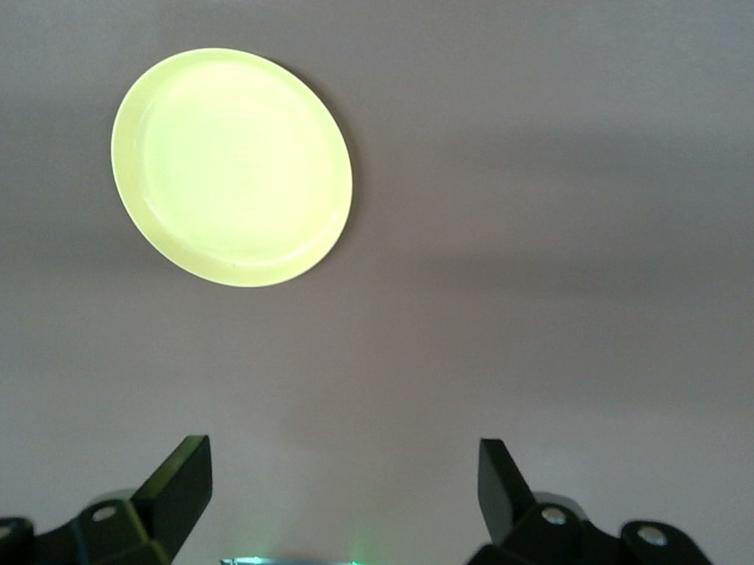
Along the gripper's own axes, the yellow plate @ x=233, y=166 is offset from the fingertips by 0.103 metres left, 0.130 metres up and 0.215 metres forward.
